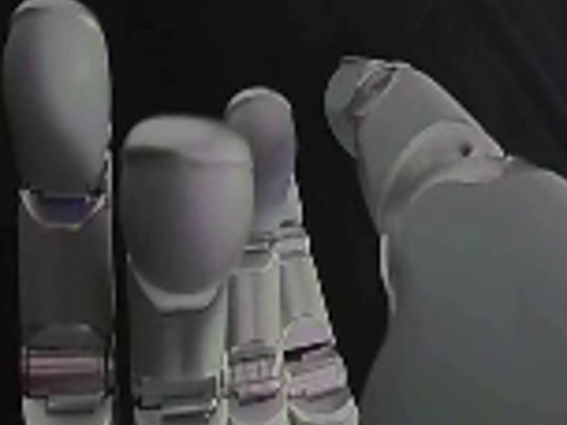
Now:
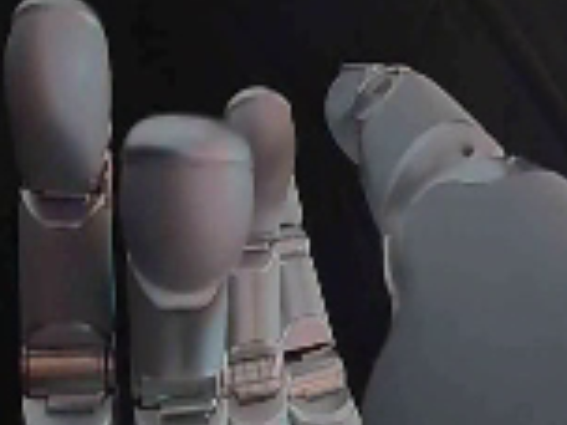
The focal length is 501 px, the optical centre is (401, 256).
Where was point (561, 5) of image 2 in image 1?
[560, 6]
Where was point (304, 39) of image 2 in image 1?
[303, 36]
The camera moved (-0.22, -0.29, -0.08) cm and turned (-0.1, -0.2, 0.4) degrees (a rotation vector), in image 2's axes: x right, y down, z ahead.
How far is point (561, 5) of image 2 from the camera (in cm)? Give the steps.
Match in image 1: (560, 6)
Lens distortion: too large to triangulate
Depth by eye ≈ 123.4 cm
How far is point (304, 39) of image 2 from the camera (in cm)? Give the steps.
Match in image 1: (303, 36)
Lens distortion: too large to triangulate
Depth by eye ≈ 71.1 cm
